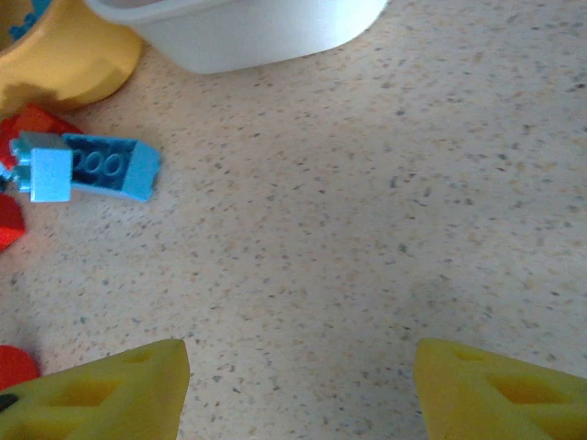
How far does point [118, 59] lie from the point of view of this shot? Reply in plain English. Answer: Point [118, 59] sits about 22.5 centimeters away.
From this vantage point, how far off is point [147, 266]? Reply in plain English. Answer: It's roughly 20.7 centimeters from the lens.
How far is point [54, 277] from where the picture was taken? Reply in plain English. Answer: I'd say 23.0 centimeters.
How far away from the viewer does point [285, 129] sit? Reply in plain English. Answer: The camera is 19.6 centimeters from point [285, 129].
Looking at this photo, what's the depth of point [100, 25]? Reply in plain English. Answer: 20.5 centimeters from the camera.
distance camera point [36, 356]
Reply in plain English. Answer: I'd estimate 22.0 centimeters.
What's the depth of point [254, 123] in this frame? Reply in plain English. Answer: 20.4 centimeters from the camera.
